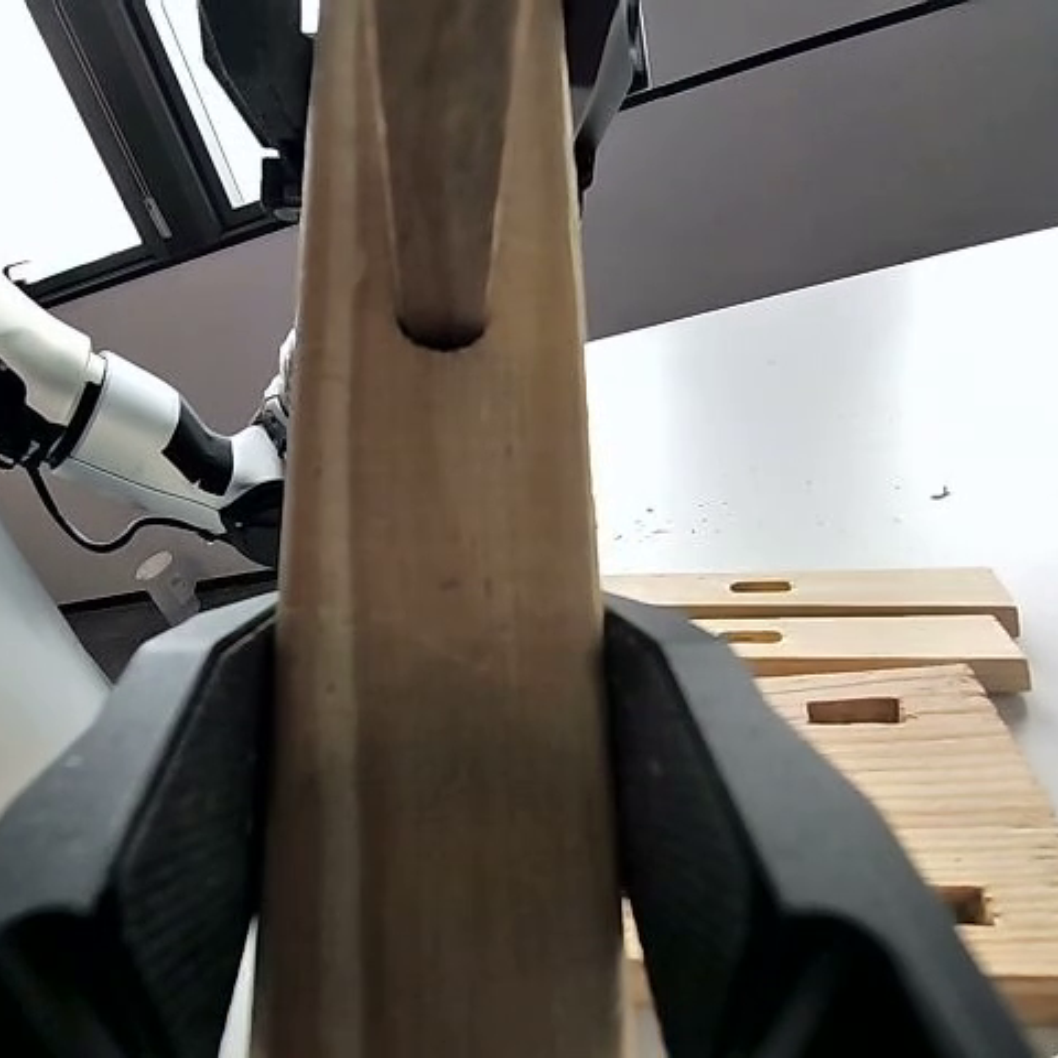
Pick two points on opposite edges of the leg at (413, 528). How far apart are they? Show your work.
True size ≈ 4.1 cm
Edges: (286, 528), (597, 530)
Size in pixels = √((597 − 286)² + (530 − 528)²) = 311 px
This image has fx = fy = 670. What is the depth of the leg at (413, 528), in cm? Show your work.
Depth = focal length × true size / size in pixels = 670 × 4.1 / 311 = 8.8 cm
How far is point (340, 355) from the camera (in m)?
0.093
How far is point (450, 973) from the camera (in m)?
0.073
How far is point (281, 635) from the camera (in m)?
0.085
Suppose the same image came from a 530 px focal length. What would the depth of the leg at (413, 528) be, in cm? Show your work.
Depth = focal length × true size / size in pixels = 530 × 4.1 / 311 = 7.0 cm
